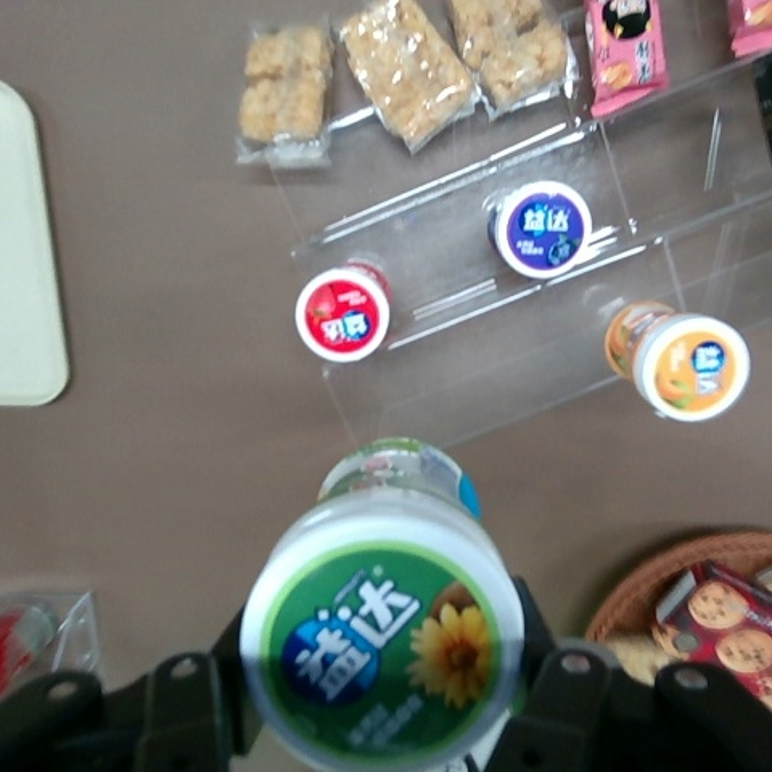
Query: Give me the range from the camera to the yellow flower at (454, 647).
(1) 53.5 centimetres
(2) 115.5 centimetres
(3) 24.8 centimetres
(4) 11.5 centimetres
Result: 4
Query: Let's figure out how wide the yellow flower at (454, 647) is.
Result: 1.5 centimetres
